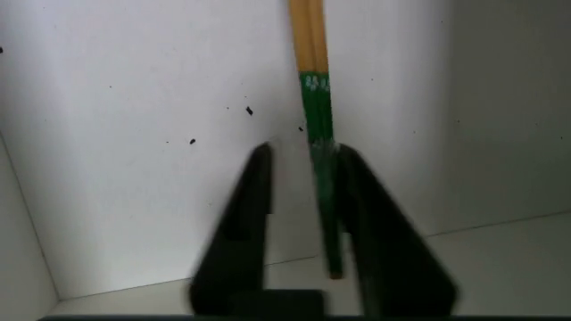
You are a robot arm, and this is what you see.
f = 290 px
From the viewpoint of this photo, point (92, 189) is 16.3 cm away.
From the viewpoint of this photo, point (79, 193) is 16.3 cm away.
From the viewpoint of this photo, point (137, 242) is 17.3 cm away.
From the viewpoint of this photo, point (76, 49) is 14.3 cm away.
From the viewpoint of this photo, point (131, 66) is 14.5 cm away.
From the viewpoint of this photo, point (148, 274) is 17.9 cm away.
